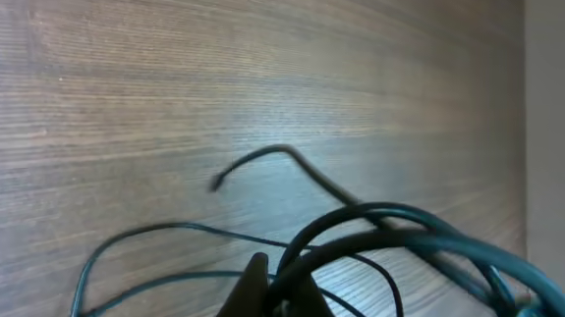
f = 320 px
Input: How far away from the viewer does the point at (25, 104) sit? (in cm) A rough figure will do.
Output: 18 cm
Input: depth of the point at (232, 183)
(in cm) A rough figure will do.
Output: 26 cm
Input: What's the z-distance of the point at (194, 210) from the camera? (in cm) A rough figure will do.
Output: 24 cm
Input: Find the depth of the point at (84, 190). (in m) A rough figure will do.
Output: 0.20 m
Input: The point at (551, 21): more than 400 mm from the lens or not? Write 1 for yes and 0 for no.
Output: 1
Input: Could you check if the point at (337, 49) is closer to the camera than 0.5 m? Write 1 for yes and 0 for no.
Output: 1
